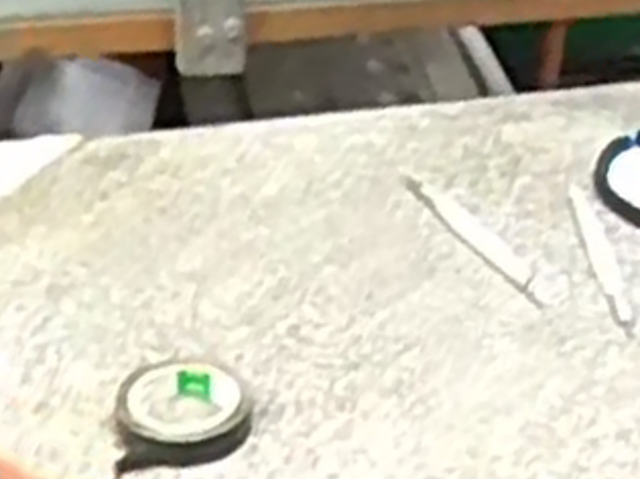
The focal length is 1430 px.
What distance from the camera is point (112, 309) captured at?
761 mm

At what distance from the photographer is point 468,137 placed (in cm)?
93.8

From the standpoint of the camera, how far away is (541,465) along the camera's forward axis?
673 millimetres

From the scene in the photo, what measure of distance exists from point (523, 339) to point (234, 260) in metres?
0.170

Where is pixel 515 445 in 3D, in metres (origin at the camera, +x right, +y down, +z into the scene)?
(0.094, 0.099, 0.681)

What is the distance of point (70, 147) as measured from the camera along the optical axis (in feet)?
2.930

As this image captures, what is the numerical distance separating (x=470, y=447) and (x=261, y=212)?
231 millimetres

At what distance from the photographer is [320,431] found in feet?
2.245

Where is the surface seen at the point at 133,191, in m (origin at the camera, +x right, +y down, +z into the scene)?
(-0.111, -0.028, 0.872)

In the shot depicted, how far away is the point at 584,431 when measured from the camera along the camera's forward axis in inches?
27.32

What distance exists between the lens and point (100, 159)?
0.892 m

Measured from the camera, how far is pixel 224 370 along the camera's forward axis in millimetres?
704

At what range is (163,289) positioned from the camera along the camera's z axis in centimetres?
78.5

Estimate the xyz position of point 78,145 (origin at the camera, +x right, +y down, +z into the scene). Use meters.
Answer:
(-0.146, -0.057, 0.891)

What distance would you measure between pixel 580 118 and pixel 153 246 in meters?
0.325
